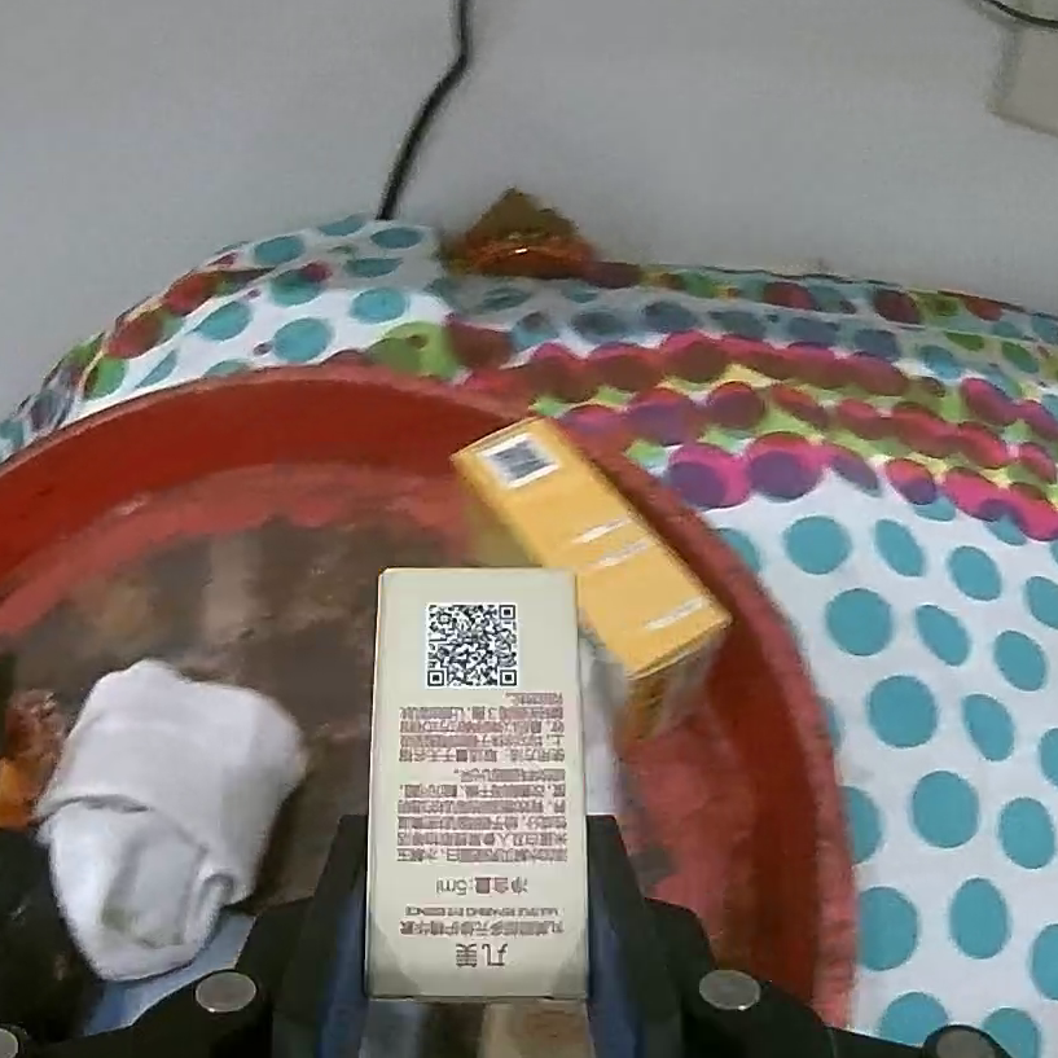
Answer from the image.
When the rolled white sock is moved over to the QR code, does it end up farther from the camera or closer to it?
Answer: closer
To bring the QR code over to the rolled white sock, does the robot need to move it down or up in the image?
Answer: down
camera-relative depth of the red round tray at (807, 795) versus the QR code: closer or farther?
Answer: farther
